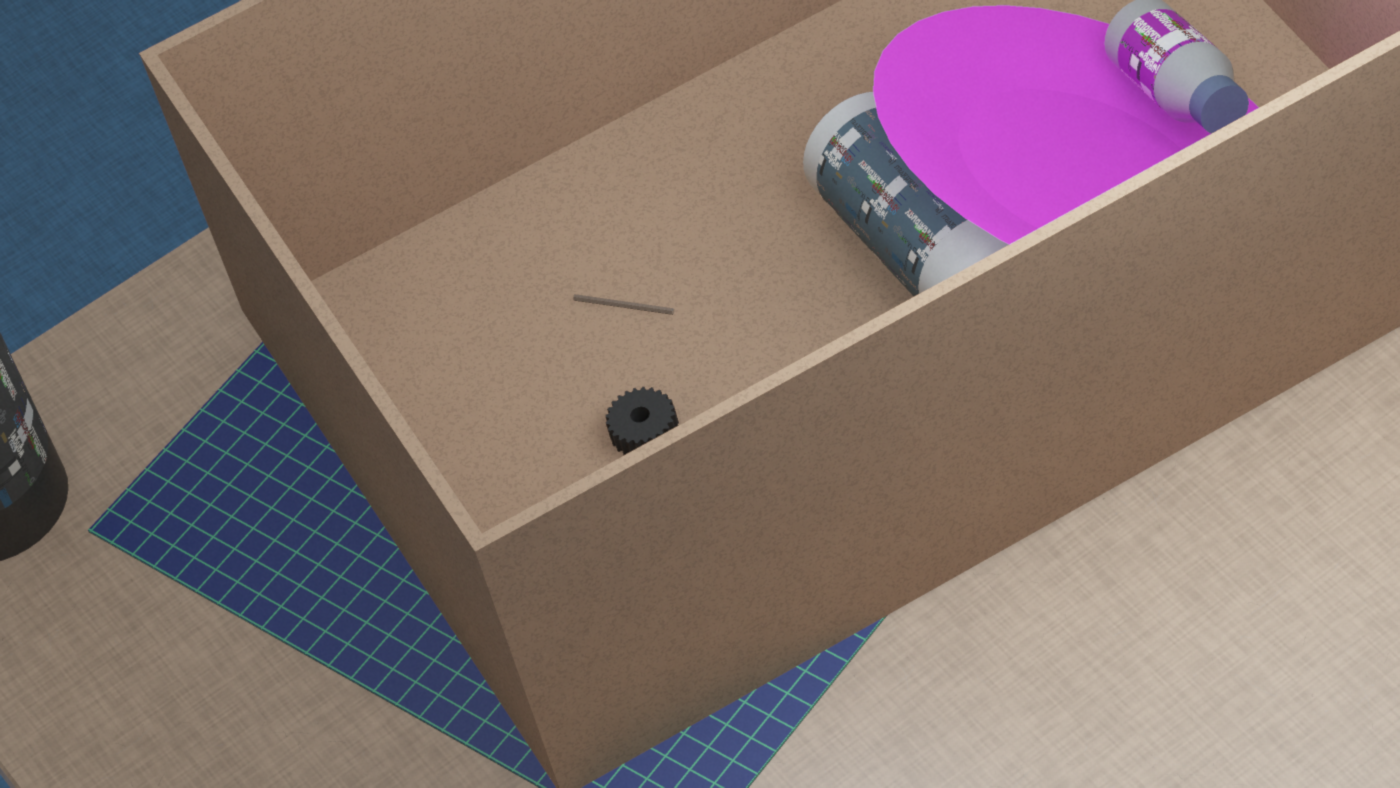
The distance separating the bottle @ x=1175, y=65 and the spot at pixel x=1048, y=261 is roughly 0.27 meters.
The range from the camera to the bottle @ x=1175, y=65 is 2.28 meters.
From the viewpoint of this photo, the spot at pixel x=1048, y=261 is 2.05 meters away.
